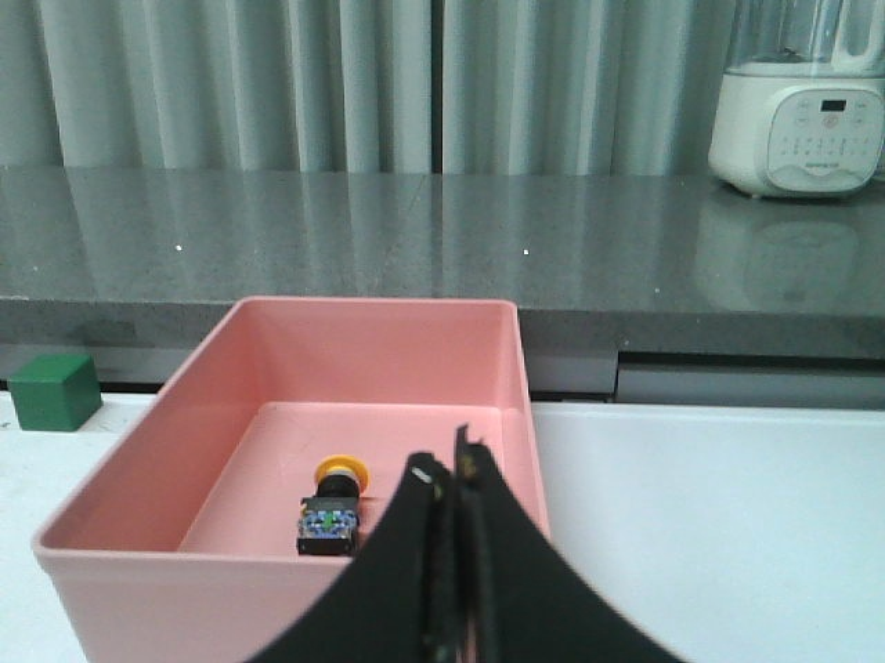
Tell me how much farther the gripper must advance to line up with the pink bin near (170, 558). -> 14.8 cm
left or right for the pink bin -> left
wrist camera: gripper needs up or down to point at the pink bin? -> down
